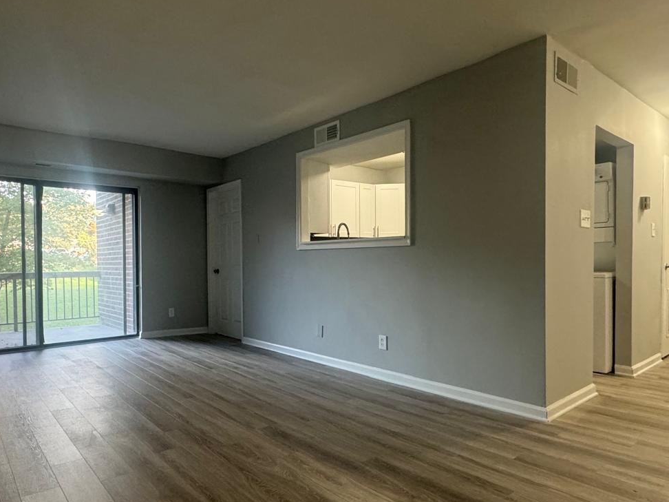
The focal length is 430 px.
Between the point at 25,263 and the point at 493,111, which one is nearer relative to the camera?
the point at 493,111

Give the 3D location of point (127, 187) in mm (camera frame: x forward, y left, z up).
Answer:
(5719, 2965, 890)

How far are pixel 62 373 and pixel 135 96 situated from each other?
8.90 feet

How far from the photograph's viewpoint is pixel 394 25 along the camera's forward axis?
2.83 metres

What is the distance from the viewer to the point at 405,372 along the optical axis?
147 inches

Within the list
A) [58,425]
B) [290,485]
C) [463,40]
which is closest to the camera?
[290,485]

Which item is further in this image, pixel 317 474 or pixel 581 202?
pixel 581 202

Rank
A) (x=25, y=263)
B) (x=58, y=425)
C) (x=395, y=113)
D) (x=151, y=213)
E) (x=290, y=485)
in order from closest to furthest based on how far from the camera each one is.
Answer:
1. (x=290, y=485)
2. (x=58, y=425)
3. (x=395, y=113)
4. (x=25, y=263)
5. (x=151, y=213)

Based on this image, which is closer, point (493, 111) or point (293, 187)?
point (493, 111)

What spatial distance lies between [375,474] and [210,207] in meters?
5.05

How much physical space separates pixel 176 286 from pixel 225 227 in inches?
45.8

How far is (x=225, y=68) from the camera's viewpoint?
328 cm

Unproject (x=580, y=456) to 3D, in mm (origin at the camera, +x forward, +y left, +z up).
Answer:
(2499, -1303, -1132)

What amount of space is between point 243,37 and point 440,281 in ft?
7.57

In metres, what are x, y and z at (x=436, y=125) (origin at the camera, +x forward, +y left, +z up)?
(3.65, -0.77, 0.99)

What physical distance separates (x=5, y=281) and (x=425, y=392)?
16.3 feet

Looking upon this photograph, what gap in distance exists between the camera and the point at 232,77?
343cm

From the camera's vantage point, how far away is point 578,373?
343cm

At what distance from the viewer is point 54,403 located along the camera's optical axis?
9.58 ft

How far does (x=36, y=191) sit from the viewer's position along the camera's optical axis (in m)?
4.79

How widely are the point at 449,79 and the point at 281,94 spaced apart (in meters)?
1.38

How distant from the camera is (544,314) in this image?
3.05 meters

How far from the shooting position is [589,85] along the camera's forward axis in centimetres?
361
